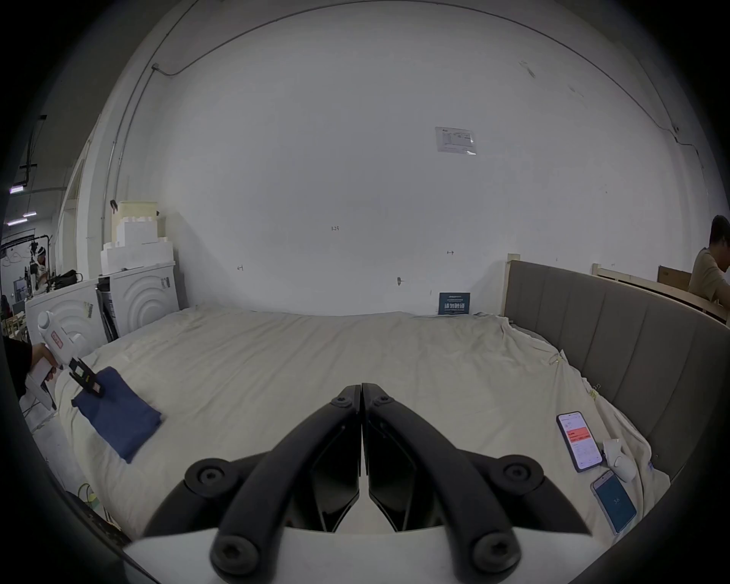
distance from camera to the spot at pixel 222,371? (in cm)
54.5
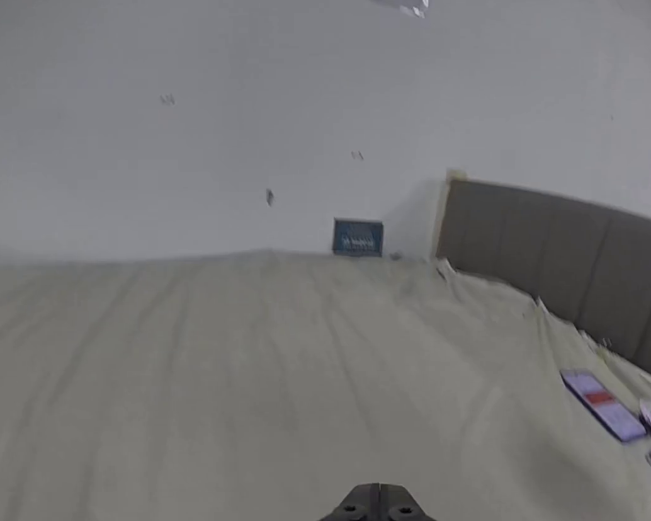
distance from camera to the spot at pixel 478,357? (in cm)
51.8
